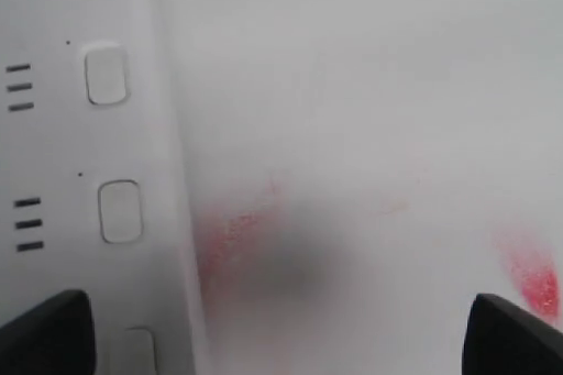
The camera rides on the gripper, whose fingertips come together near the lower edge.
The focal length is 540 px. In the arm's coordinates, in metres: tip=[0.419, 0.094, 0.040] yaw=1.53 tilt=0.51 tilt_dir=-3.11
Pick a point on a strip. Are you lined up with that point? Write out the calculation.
Strip: at (33, 143)
Where the gripper would land: (281, 337)
Error right in the picture ~ -0.072 m
Error up in the picture ~ 0.056 m
Picture right, in the arm's axes = (cos(yaw), sin(yaw)) = (cos(1.53), sin(1.53)) = (0.041, 0.999)
Picture up, in the arm's axes = (-sin(yaw), cos(yaw)) = (-0.999, 0.041)
Move = error right * picture right + error up * picture up = -0.072 * (0.041, 0.999) + 0.056 * (-0.999, 0.041) = (-0.059, -0.070) m
Target = tip + move = (0.419, 0.094) + (-0.059, -0.070) = (0.360, 0.024) m
Length of the move = sqrt((-0.059)**2 + (-0.070)**2) = 0.092 m
Lined up (within 0.02 m)? 0.092 >= 0.02, so no
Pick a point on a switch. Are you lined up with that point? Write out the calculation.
Switch: at (133, 365)
Where the gripper would land: (281, 337)
Error right in the picture ~ -0.040 m
Error up in the picture ~ -0.005 m
Picture right, in the arm's axes = (cos(yaw), sin(yaw)) = (cos(1.53), sin(1.53)) = (0.041, 0.999)
Picture up, in the arm's axes = (-sin(yaw), cos(yaw)) = (-0.999, 0.041)
Move = error right * picture right + error up * picture up = -0.040 * (0.041, 0.999) + (-0.005) * (-0.999, 0.041) = (0.003, -0.040) m
Target = tip + move = (0.419, 0.094) + (0.003, -0.040) = (0.422, 0.054) m
Length of the move = sqrt(0.003**2 + (-0.040)**2) = 0.040 m
Lined up (within 0.02 m)? 0.040 >= 0.02, so no
